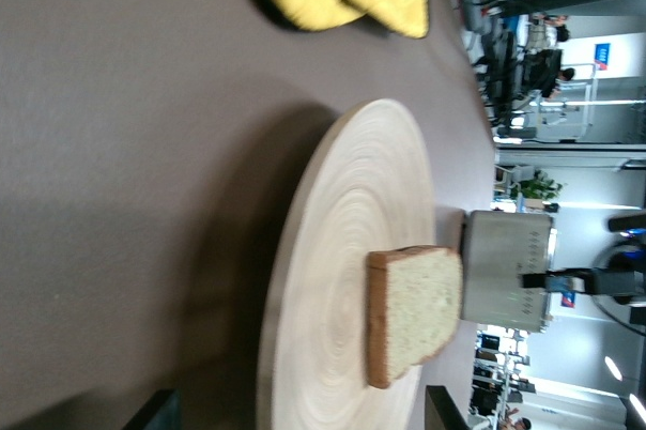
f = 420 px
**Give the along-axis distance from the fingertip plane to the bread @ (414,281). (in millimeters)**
203 mm

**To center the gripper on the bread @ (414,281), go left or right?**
right

